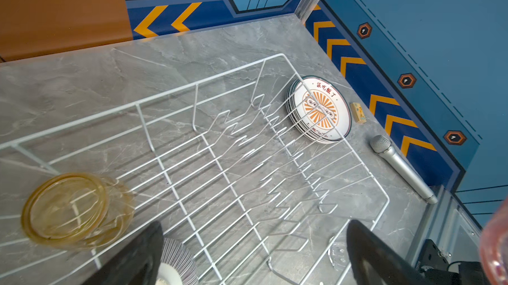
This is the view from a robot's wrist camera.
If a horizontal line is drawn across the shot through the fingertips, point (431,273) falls below it.
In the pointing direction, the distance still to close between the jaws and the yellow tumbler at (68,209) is 7 cm.
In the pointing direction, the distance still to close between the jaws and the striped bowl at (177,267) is 7 cm.
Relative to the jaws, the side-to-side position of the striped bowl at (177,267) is 9 cm to the left.
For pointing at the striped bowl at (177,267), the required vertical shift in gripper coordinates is down.
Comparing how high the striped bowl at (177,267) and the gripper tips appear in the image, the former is lower.
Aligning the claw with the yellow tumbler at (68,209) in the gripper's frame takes 18 cm to the left and 6 cm down.
